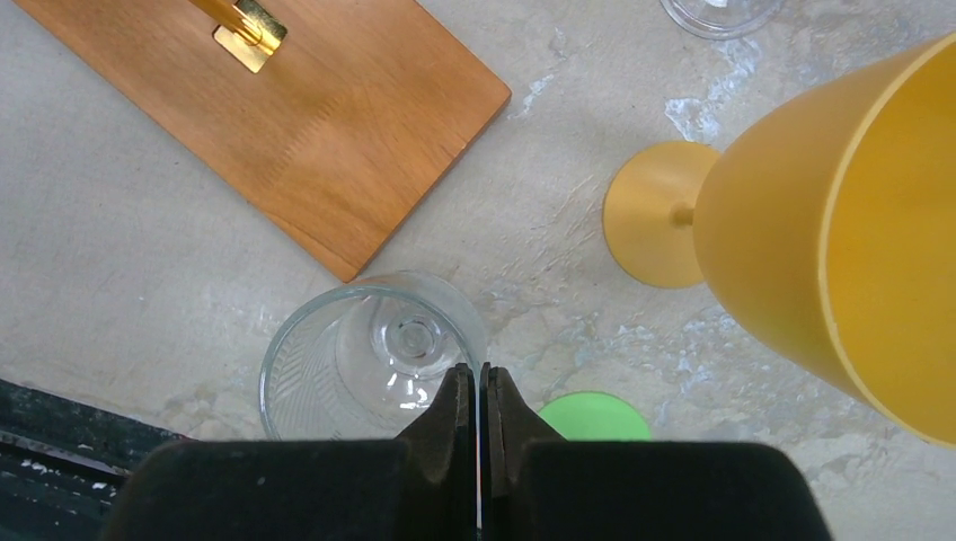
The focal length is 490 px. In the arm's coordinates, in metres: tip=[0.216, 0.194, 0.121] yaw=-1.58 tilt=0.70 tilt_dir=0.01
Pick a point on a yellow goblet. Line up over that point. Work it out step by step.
Yellow goblet: at (805, 220)
Where the gripper would land: (486, 302)
Error right in the picture ≈ 0.064 m
Error up in the picture ≈ 0.044 m
Picture right, in the arm's axes = (cos(yaw), sin(yaw)) = (cos(-1.58), sin(-1.58)) = (-0.009, -1.000)
Picture up, in the arm's axes = (-sin(yaw), cos(yaw)) = (1.000, -0.009)
Move = error right × picture right + error up × picture up = 0.064 × (-0.009, -1.000) + 0.044 × (1.000, -0.009) = (0.043, -0.064) m
Target = tip + move = (0.216, 0.194) + (0.043, -0.064) = (0.259, 0.130) m
Length of the move = √(0.043² + (-0.064)²) = 0.077 m
Lined up before the move (within 0.02 m)? 0.077 ≥ 0.02, so no
